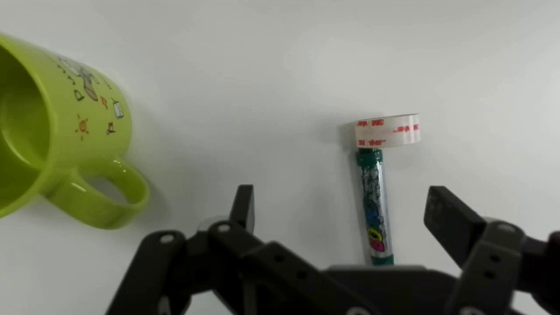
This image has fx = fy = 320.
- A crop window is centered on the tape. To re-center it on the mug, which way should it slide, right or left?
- Left
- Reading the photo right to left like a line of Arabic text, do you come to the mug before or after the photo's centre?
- After
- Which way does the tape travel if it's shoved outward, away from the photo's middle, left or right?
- Right
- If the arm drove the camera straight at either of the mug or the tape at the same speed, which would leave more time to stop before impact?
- The tape
